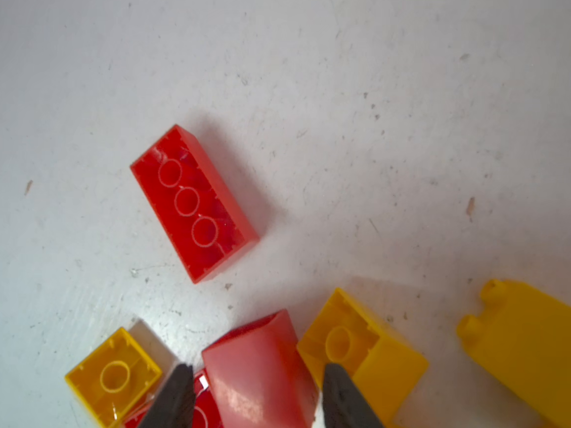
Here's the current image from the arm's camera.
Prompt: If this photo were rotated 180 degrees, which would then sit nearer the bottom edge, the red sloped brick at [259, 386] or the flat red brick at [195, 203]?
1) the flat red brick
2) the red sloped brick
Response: 1

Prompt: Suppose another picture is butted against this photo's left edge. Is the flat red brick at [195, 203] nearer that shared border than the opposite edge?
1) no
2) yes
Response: 2

